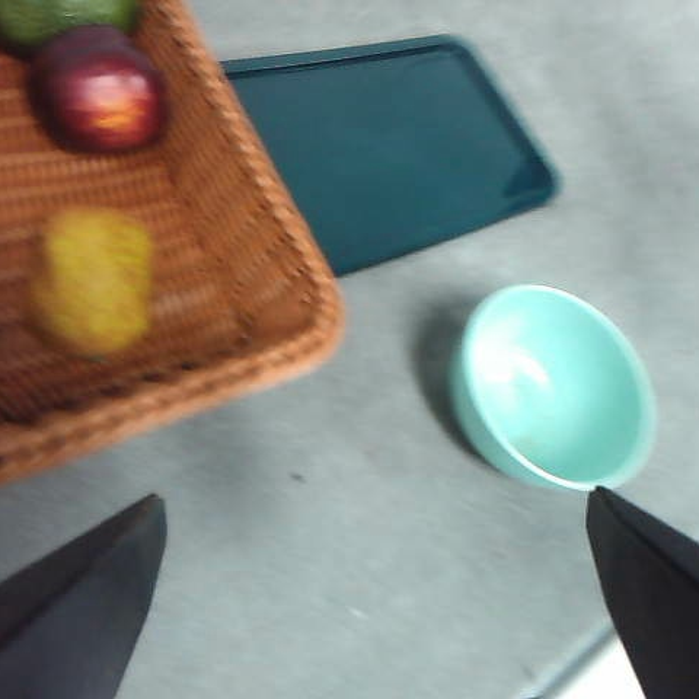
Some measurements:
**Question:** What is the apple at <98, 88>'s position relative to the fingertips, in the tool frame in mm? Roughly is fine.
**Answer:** 137 to the left, 77 up and 239 forward

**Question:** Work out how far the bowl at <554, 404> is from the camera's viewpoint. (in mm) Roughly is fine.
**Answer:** 428

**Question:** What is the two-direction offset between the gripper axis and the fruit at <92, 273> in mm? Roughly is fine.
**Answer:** 124 to the left and 3 up

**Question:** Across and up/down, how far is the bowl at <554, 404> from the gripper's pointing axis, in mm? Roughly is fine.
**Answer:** 112 to the right and 112 down

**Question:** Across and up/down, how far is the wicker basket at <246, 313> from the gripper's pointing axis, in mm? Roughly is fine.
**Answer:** 72 to the left and 35 down

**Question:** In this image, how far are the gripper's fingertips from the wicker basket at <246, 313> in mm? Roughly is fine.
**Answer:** 247

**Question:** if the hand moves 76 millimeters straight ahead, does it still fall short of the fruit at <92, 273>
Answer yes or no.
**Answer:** Yes

